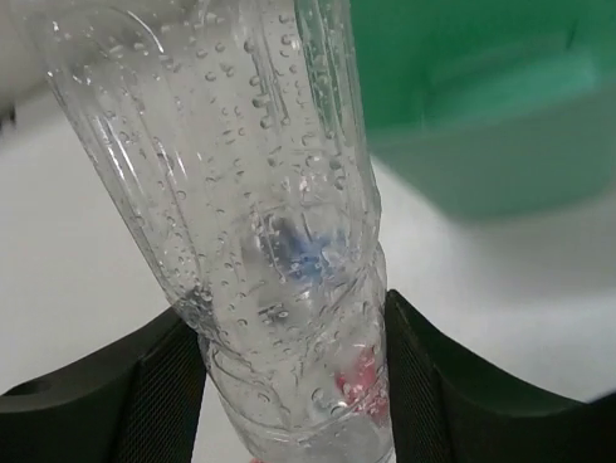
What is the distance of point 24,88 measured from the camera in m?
0.85

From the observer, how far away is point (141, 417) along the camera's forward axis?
3.52 inches

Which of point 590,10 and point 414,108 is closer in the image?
point 590,10

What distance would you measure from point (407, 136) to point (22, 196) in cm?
77.0

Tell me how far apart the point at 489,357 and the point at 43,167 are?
2.406 ft

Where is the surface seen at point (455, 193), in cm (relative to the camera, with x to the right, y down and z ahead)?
(11.3, -2.9, 37.4)

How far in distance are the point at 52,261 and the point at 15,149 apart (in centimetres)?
23.7

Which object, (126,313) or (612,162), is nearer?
(612,162)

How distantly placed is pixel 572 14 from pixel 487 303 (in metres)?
0.27

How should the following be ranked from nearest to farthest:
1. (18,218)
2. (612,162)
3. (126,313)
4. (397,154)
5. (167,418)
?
(167,418) → (397,154) → (612,162) → (126,313) → (18,218)

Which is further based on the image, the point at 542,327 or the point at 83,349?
the point at 83,349

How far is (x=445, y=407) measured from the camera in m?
0.07

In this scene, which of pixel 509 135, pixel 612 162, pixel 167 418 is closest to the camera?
pixel 167 418

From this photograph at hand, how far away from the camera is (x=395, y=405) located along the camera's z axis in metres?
0.12

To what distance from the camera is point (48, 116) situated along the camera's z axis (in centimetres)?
82.9

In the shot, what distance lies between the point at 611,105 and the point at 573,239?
0.766ft

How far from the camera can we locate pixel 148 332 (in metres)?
0.11

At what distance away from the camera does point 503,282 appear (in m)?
0.46

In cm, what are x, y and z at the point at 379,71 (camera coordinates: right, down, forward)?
(6.2, -13.9, 42.9)

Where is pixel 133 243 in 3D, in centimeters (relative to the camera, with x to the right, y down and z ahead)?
(-24.2, 1.7, 69.0)

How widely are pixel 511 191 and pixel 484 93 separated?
0.547 ft

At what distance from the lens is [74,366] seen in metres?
0.09

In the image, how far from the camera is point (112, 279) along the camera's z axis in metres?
0.69
